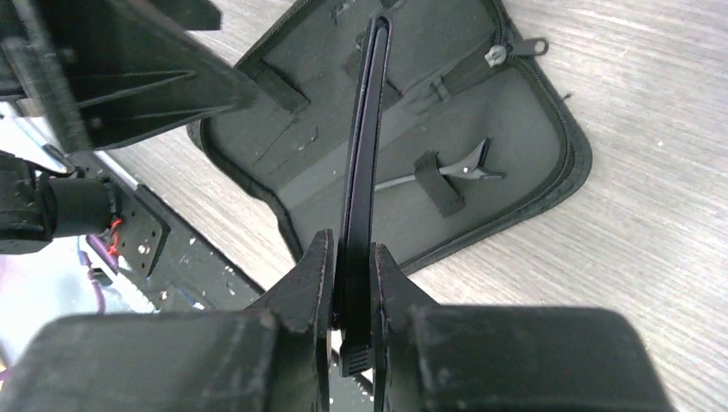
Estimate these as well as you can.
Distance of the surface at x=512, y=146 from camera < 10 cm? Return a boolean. False
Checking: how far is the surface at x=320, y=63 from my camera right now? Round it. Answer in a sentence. The estimated depth of the surface at x=320, y=63 from the camera is 23 cm.
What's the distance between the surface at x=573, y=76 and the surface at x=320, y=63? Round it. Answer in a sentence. The 3D distance between the surface at x=573, y=76 and the surface at x=320, y=63 comes to 15 cm.
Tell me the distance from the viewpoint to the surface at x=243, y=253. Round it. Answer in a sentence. In this image, the depth of the surface at x=243, y=253 is roughly 34 cm.
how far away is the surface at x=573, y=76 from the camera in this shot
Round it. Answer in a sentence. The surface at x=573, y=76 has a depth from the camera of 21 cm.
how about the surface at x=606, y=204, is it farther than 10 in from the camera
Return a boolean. False
